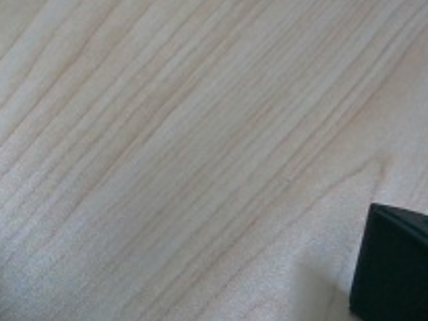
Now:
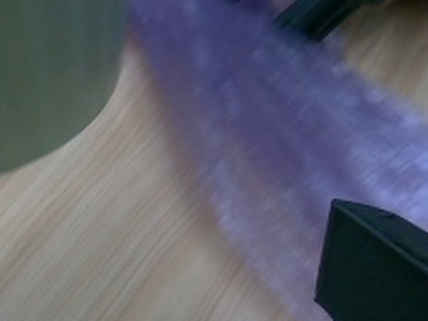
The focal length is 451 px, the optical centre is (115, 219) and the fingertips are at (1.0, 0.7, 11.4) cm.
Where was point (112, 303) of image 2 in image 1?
[364, 75]
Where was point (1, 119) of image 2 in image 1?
out of view
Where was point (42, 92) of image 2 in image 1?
out of view
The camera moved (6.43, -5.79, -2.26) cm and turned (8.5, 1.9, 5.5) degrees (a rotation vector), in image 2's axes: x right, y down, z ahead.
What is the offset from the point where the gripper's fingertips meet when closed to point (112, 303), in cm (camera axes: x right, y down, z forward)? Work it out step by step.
In image 1: (364, 75)
Lens distortion: small
Corrected for the turn = (364, 75) rotated by (-8.5, -1.9, -5.5) degrees = (325, 127)
Shift in x = 325 - 112 = 213 px
Pixels from centre = 325 - 115 = 210 px
Depth = (focal length * move right - pixels from centre * move ahead) / shift = (451 * 6.43 - 210 * (-2.26)) / 213 = (2899.93 - (-474.6)) / 213 = 3374.53 / 213 = 15.8 cm
Right of the camera = (x - centre x) * depth / focal length = (112 - 115) * 15.8 / 451 = -0.1 cm
Down from the camera = (y - centre y) * depth / focal length = (303 - 219) * 15.8 / 451 = 2.9 cm
Offset = (right, down, depth) - fingertips = (-0.1, 2.9, 15.8) - (1.0, 0.7, 11.4) = (-1.1, 2.2, 4.4) cm
Between the fingers? no
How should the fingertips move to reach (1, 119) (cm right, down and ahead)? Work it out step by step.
In image 1: out of view, so can't triangulate
Depth by eye ≈ 16.6 cm
Right of the camera = (x - centre x) * depth / focal length = (1 - 115) * 16.6 / 451 = -4.2 cm
Down from the camera = (y - centre y) * depth / focal length = (119 - 219) * 16.6 / 451 = -3.7 cm
Offset = (right, down, depth) - fingertips = (-4.2, -3.7, 16.6) - (1.0, 0.7, 11.4) = (-5.2, -4.4, 5.2) cm
Between the fingers? no
